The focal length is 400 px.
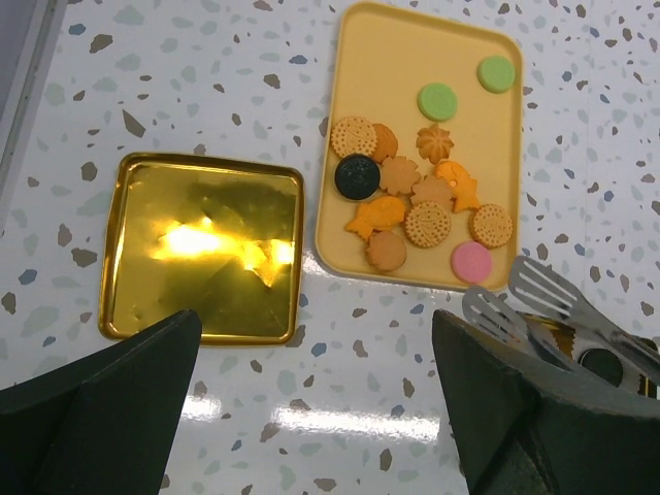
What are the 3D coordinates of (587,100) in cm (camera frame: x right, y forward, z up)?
(31.2, 49.5, 18.7)

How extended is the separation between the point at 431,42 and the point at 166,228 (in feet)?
1.181

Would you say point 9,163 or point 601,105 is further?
point 601,105

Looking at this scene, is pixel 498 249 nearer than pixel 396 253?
No

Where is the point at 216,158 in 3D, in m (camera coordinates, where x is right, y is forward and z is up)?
(-0.116, 0.386, 0.089)

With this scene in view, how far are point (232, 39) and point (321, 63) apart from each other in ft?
0.316

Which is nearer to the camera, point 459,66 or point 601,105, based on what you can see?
point 459,66

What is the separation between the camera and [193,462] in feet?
1.168

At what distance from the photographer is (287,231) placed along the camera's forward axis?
399 mm

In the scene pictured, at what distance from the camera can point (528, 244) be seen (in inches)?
17.69

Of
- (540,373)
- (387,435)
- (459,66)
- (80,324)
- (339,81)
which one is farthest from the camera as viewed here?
(459,66)

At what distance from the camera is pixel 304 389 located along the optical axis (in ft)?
1.255

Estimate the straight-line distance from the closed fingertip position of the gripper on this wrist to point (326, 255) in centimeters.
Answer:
25.6

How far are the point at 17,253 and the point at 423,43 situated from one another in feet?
1.534

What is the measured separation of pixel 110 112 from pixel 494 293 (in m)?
0.431

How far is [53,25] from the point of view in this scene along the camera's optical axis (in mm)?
391

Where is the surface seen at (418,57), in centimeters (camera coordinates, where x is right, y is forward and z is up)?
(9.3, 45.8, 22.2)

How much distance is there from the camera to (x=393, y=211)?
404 millimetres

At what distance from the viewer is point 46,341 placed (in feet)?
1.144

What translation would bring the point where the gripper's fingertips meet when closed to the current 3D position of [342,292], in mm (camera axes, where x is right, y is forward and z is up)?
(14, 255, -17)

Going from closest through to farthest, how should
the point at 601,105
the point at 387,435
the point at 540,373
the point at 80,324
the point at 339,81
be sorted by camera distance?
the point at 540,373 → the point at 80,324 → the point at 387,435 → the point at 339,81 → the point at 601,105

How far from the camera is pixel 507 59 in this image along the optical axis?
1.568 ft

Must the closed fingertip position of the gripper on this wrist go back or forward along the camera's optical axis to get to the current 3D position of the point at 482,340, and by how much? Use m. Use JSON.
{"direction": "back", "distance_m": 0.041}

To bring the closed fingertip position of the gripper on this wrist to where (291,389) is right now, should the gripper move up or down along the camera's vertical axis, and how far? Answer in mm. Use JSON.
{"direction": "down", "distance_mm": 107}

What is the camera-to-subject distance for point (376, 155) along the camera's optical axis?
0.418 metres

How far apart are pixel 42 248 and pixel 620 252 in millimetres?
612

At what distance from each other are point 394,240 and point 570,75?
32.8cm
